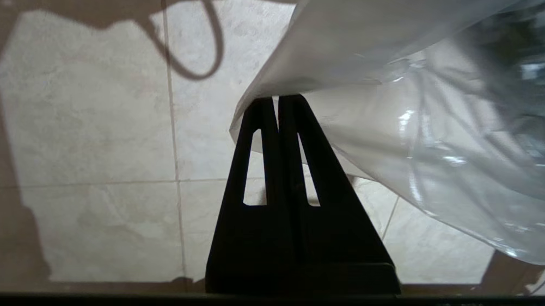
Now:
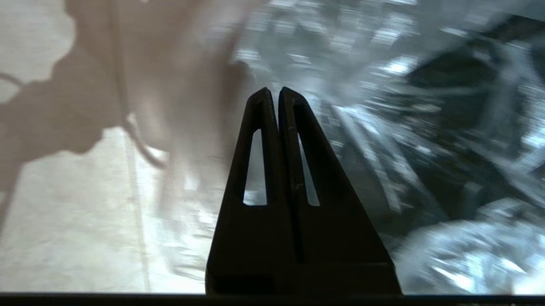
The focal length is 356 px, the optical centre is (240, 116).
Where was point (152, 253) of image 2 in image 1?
[182, 105]
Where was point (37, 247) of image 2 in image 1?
[38, 78]
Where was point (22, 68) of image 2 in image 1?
out of view
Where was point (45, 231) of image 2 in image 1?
[47, 59]
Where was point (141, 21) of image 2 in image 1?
out of view
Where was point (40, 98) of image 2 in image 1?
out of view
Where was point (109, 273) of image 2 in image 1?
[129, 121]
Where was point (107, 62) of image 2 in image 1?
out of view
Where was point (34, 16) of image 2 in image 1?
out of view
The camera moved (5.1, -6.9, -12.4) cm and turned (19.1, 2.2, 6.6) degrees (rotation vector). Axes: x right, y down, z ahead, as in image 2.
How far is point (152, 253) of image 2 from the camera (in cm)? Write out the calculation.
In image 1: (182, 105)
Lens distortion: small
Without the rotation = (182, 105) rotated by (-19.1, -2.2, -6.6) degrees = (171, 235)
Shift in x = 171 - 152 = 19 px
Pixels from centre = 171 - 240 = -69 px
Depth = (focal length · move right - pixels from centre · move ahead) / shift = (356 · 5.1 - (-69) · (-12.4)) / 19 = (1815.6 - 855.6) / 19 = 960 / 19 = 50.5 cm
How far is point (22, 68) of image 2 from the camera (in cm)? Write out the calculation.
In image 1: out of view, so can't triangulate
Depth by eye ≈ 42.7 cm
